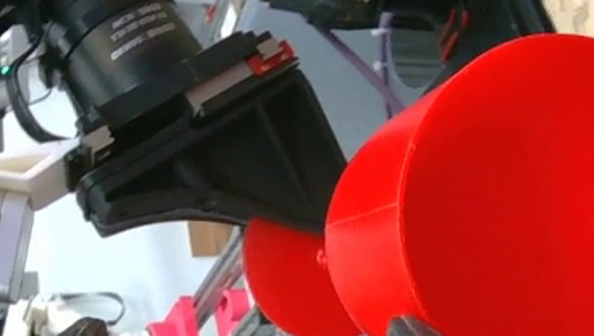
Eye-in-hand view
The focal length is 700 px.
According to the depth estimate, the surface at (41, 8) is 28.2cm from the camera.
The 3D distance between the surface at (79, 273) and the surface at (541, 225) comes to 267.4cm.
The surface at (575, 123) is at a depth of 15.5cm.
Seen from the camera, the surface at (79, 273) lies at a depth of 264.3cm.
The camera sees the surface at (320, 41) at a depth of 76.0cm.
